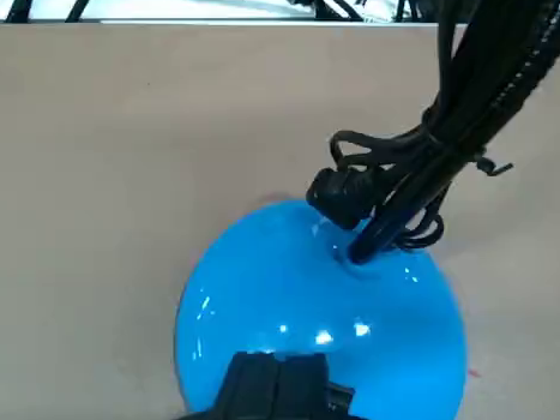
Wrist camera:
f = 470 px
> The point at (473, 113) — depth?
Maybe 4.6 in.
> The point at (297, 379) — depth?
Maybe 5.0 in.
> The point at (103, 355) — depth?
Maybe 7.9 in.
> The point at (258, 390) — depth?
Maybe 4.8 in.
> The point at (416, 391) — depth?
Maybe 8.1 in.
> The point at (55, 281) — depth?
Maybe 8.3 in.
